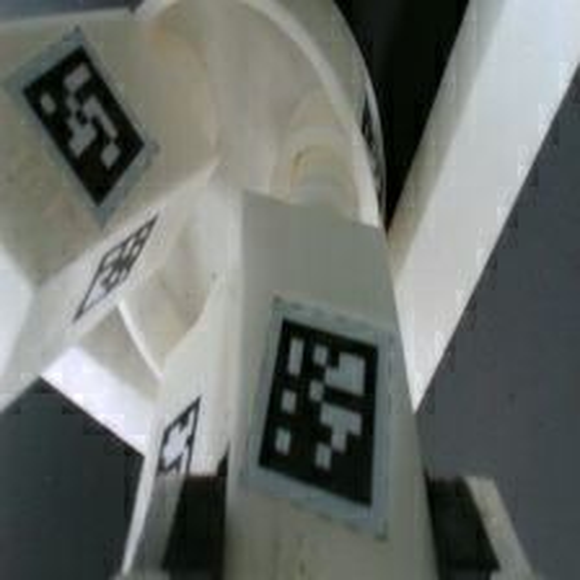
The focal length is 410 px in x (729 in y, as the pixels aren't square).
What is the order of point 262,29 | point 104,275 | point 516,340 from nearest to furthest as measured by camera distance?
point 104,275, point 262,29, point 516,340

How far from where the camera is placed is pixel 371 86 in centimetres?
13.5

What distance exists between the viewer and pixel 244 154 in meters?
0.15

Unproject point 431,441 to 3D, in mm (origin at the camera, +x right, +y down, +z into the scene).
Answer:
(62, 40, 186)

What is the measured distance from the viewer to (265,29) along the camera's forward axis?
130 millimetres

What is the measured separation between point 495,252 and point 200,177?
0.352ft

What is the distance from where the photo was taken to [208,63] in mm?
136

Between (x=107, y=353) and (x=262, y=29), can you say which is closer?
(x=262, y=29)

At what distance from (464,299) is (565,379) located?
6.9 centimetres

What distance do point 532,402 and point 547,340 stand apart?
0.060 feet

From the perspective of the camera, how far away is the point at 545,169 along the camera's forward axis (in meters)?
0.14

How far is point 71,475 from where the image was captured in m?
0.25

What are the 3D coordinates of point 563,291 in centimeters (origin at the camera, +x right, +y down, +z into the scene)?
(9.9, 0.1, 15.2)

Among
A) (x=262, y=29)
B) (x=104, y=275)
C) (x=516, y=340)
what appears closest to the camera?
(x=104, y=275)

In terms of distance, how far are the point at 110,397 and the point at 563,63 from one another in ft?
0.56

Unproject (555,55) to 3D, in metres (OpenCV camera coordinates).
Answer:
(0.062, -0.031, 0.098)

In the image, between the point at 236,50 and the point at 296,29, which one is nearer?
the point at 296,29

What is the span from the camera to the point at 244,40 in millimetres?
133

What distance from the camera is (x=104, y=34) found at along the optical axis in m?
0.10

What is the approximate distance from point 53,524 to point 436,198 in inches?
10.80

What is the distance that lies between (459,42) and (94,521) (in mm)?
257

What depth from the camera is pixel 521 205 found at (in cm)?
14.5

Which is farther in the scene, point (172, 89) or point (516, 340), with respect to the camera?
point (516, 340)
